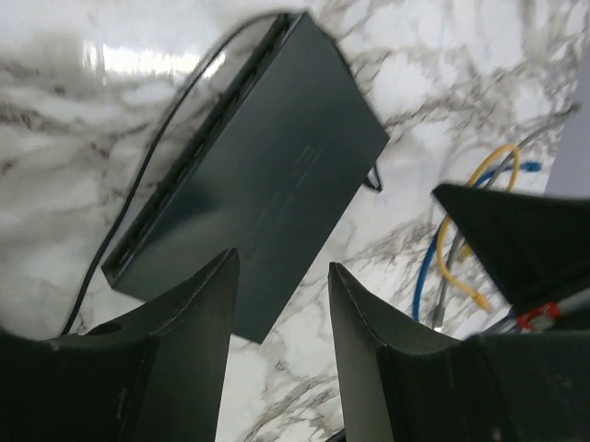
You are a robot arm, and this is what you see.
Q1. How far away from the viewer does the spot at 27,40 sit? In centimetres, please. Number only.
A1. 13.2

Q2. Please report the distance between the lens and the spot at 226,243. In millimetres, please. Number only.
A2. 181

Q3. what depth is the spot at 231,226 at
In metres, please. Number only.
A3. 0.181

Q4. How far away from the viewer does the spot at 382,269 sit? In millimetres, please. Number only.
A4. 324

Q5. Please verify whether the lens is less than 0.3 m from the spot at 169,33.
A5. yes

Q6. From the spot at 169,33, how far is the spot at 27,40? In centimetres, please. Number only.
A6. 5.4

